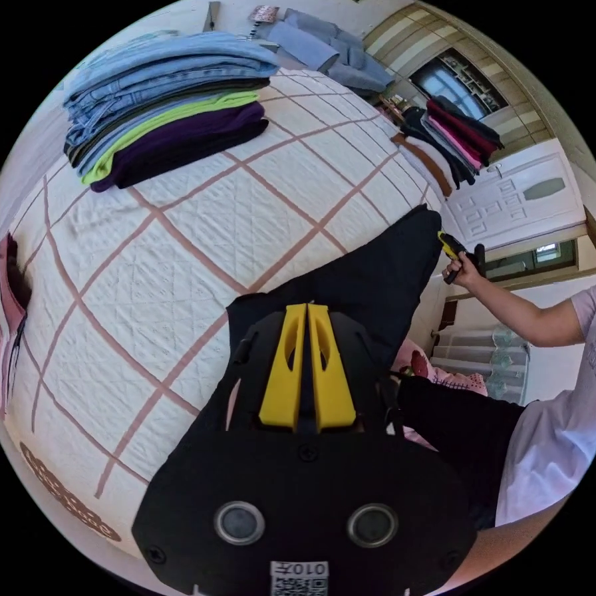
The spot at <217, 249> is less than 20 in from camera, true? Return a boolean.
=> true
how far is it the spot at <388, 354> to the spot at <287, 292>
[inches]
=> From the spot at <388, 354> to the spot at <287, 292> it is 9.5 in.
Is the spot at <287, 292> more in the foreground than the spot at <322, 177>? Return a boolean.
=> true
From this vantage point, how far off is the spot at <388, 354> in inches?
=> The depth of the spot at <388, 354> is 13.0 in.
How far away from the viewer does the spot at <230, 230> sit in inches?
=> From the viewpoint of this photo, the spot at <230, 230> is 10.3 in away.
